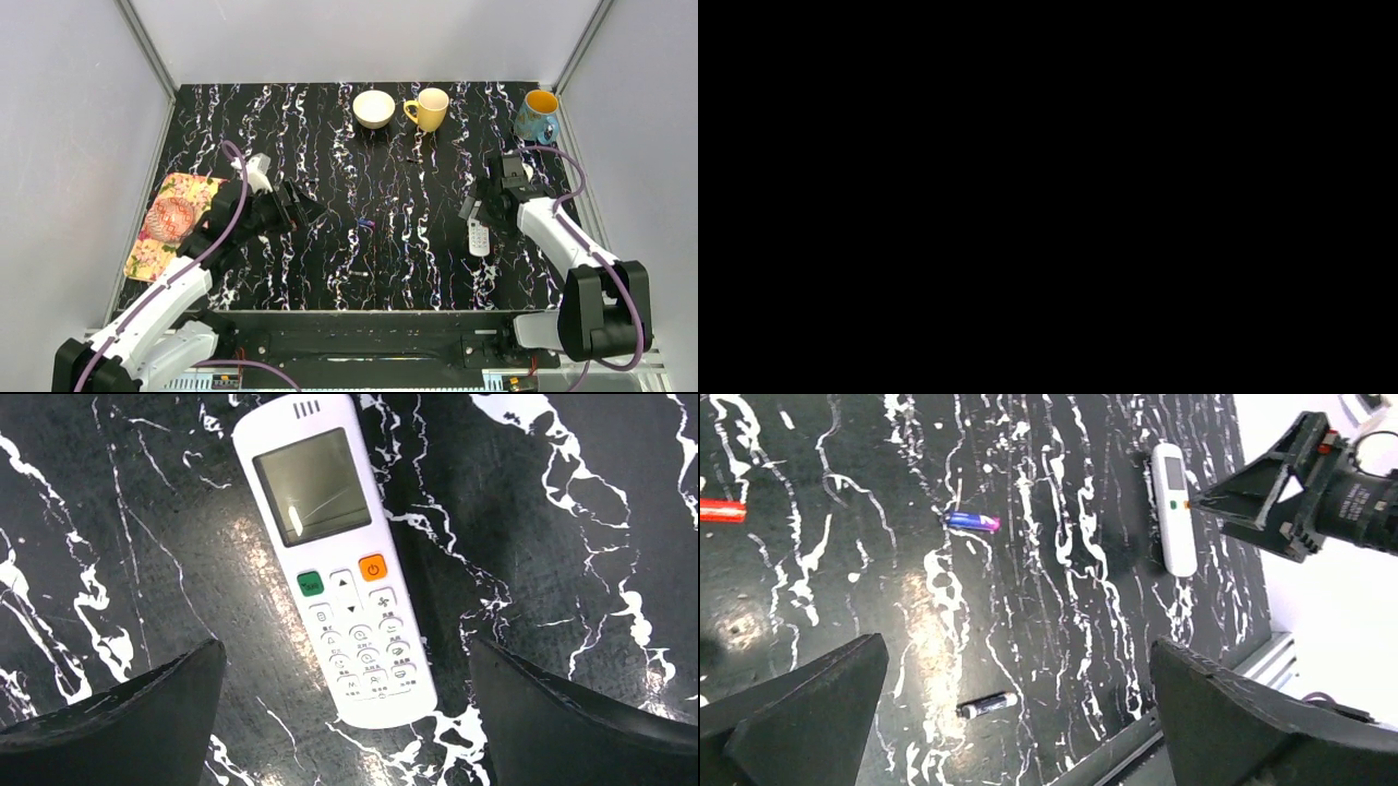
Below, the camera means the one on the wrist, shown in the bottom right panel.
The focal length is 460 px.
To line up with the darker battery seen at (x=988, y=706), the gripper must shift left.
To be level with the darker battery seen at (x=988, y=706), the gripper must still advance 6 cm.
